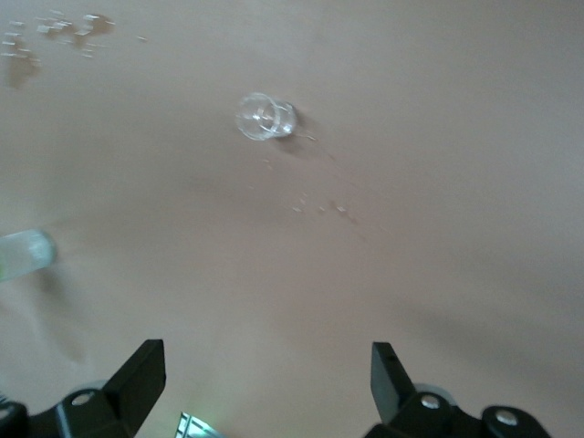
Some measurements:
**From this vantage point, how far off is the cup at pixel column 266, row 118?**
About 43.1 centimeters.

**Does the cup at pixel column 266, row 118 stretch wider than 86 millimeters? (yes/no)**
No.

